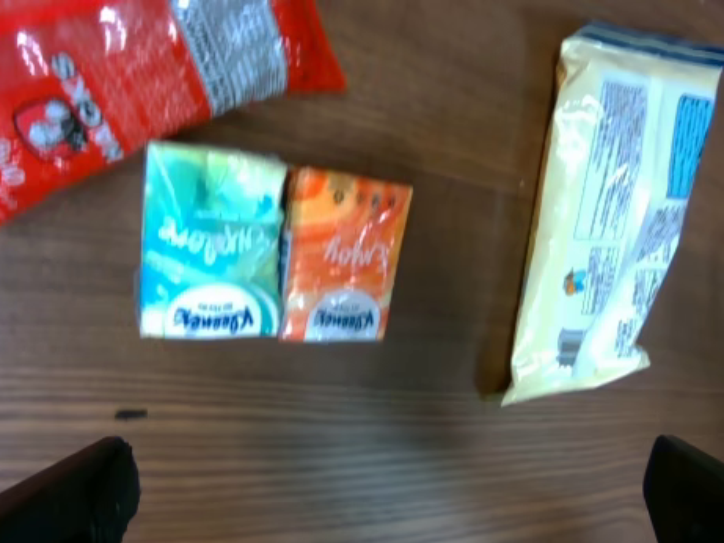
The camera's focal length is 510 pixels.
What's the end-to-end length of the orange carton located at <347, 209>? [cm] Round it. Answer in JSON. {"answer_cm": 7}
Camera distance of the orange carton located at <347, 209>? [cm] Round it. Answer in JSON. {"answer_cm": 21}
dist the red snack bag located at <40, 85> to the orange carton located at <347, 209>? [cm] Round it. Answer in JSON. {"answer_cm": 11}
